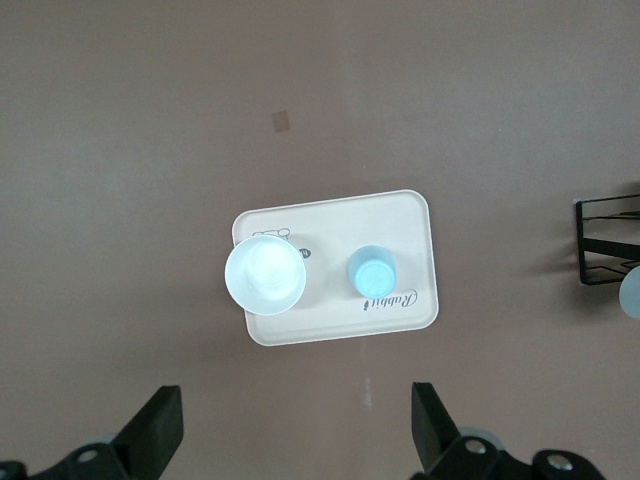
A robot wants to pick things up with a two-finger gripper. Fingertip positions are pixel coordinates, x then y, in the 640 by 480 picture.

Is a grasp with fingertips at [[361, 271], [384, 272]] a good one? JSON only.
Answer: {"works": false, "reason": "too_narrow"}

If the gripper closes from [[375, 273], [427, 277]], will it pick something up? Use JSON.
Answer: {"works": false, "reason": "finger_hits_object"}

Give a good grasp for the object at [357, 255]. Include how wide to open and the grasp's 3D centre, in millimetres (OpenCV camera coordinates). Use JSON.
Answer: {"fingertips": [[345, 283], [400, 261]], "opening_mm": 84, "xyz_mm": [71, 40, 554]}

